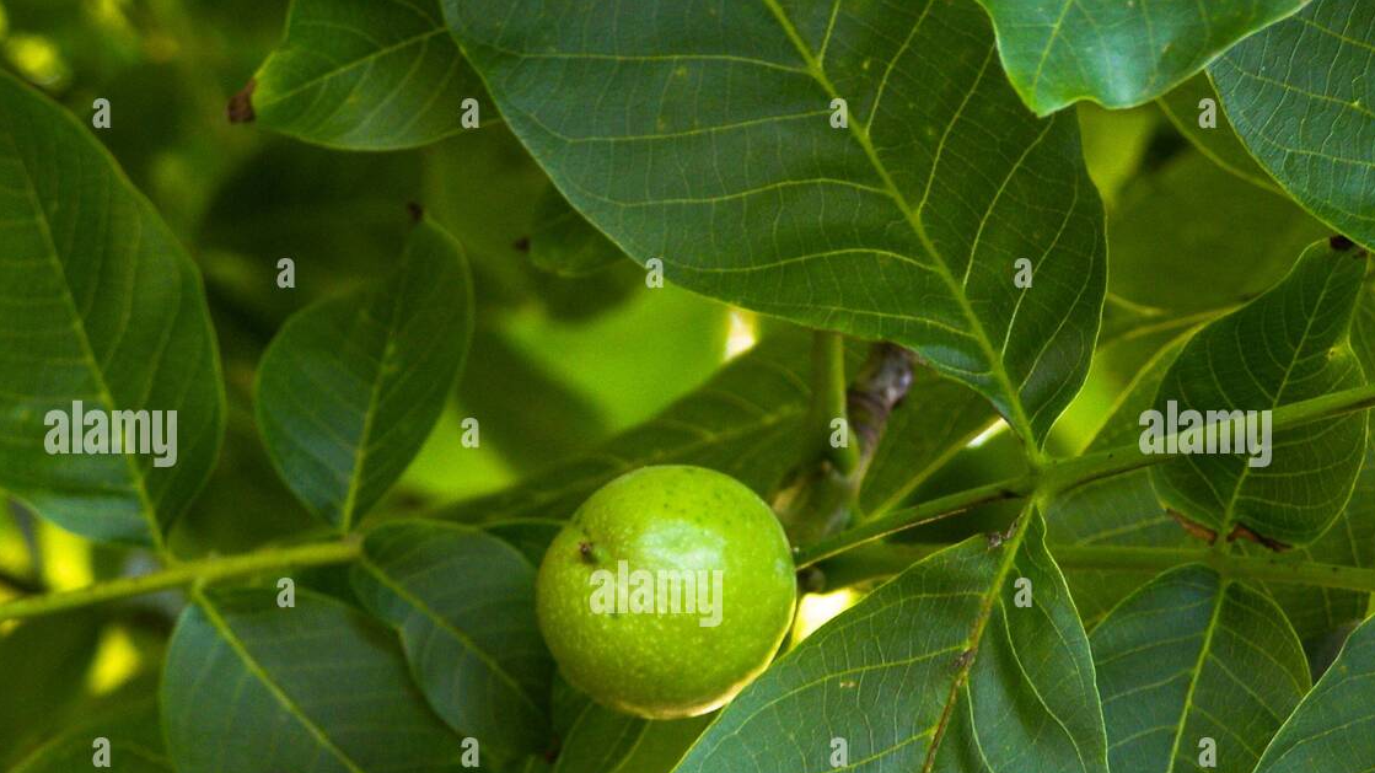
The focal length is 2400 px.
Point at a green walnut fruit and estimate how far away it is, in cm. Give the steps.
Location: (667, 591)
Edges: (562, 671), (769, 511)
Apparent size = sqrt((769 - 562)**2 + (671 - 511)**2) = 262 px
Actual size ~ 3.5 cm
Distance from the camera = focal length * actual size / apparent size = 2400 * 3.5 / 262 = 32.1 cm
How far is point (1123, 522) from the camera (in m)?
0.390
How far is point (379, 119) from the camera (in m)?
0.345
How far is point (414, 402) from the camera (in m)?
0.385
